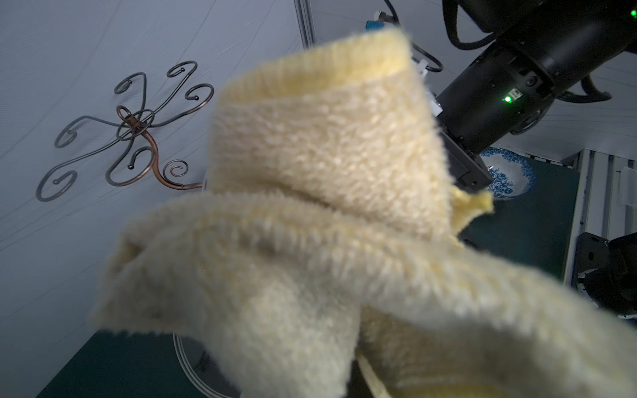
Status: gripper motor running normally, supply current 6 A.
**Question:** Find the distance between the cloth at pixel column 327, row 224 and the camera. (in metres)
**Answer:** Maybe 0.050 m.

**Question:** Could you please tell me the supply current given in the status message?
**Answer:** The supply current is 6 A.

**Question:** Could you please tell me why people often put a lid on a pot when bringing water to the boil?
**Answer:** A lid keeps heat and steam in, so the water boils sooner and less energy is used.

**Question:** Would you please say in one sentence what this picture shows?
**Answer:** A fuzzy, pale yellow cloth fills much of the view, with black robotic equipment and a pale wall behind it.

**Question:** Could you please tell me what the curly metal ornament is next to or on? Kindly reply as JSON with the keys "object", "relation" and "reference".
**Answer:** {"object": "curly metal ornament", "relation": "on", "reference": "pale wall"}

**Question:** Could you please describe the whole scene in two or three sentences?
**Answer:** A fluffy, cream-yellow cloth is close to the camera and hides much of the view. Behind it, a curly metal ornament is seen against a pale wall on the left, while a black robot arm with a small green light reaches in from the upper right. A blue and white patterned dish and a dark green surface are also visible on the right.

